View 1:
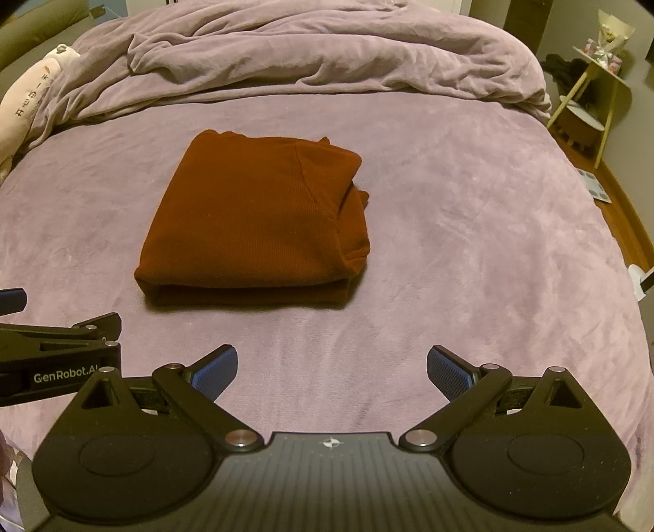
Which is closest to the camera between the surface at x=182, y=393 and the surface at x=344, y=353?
surface at x=182, y=393
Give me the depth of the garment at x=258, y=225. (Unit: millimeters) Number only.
277
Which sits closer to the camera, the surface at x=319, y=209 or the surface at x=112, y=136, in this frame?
surface at x=319, y=209
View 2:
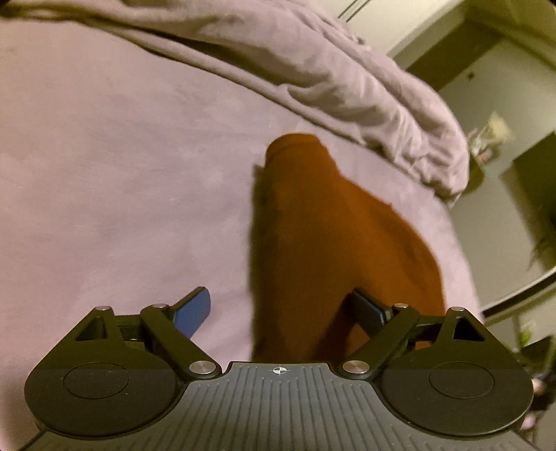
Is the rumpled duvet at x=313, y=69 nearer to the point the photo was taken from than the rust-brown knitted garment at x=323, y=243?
No.
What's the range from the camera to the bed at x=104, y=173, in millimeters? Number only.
155
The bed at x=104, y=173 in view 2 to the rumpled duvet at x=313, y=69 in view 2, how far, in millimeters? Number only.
319
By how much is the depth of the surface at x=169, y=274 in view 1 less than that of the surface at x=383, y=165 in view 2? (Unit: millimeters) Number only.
204
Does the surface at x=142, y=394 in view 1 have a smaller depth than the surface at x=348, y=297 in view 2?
Yes.
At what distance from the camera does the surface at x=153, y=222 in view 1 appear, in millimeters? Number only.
288
